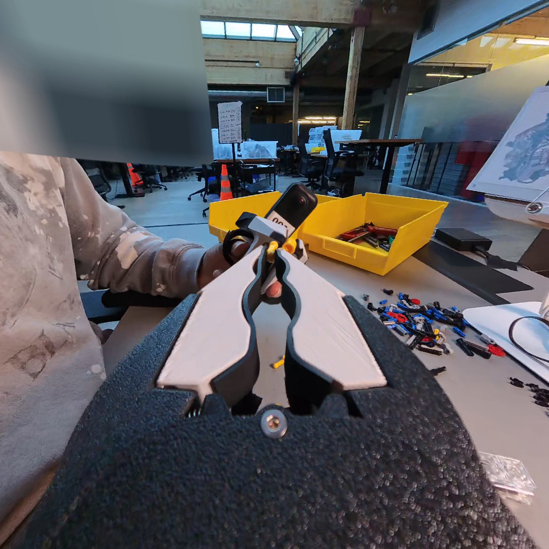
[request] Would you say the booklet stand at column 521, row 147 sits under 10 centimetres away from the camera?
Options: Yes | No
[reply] No
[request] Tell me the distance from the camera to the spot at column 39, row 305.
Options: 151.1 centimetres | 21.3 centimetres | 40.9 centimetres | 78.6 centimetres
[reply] 21.3 centimetres
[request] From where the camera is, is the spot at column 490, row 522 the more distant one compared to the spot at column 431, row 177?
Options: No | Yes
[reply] No
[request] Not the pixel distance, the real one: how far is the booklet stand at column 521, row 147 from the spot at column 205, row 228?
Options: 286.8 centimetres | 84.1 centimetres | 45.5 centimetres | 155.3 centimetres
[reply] 286.8 centimetres
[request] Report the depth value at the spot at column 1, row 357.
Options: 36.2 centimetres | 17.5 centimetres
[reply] 17.5 centimetres
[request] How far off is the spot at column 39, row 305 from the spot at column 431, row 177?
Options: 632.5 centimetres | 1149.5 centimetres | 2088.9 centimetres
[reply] 632.5 centimetres
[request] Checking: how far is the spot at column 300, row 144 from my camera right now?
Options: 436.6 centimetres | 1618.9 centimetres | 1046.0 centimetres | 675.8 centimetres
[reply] 436.6 centimetres
